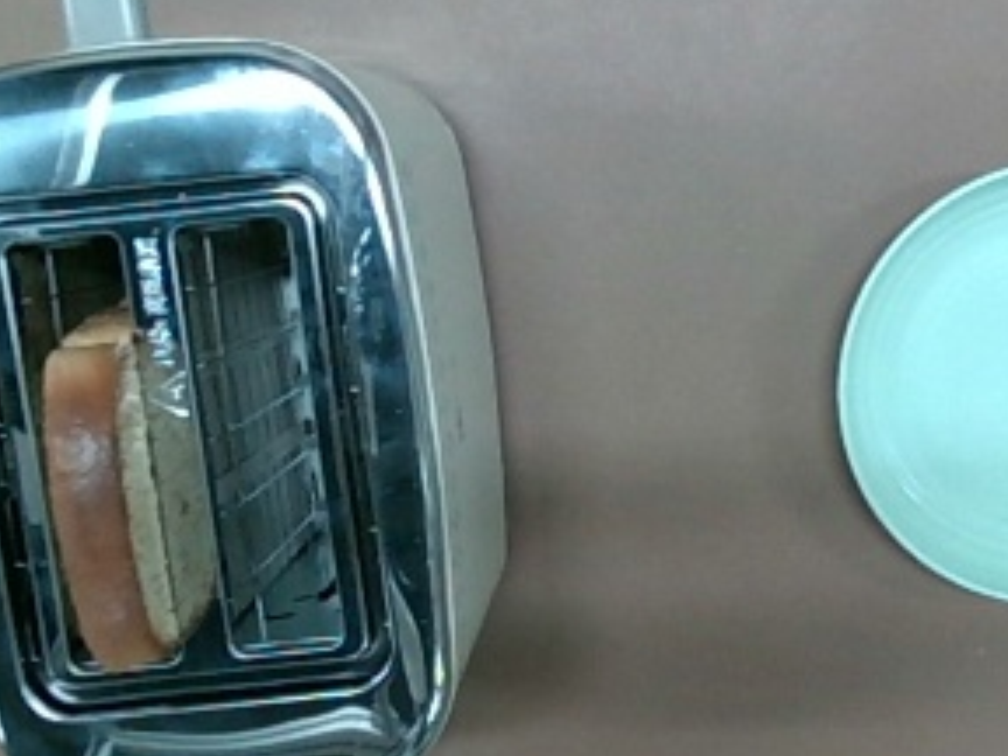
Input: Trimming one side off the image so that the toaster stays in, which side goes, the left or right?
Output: right
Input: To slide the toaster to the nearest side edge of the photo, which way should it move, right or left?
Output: left
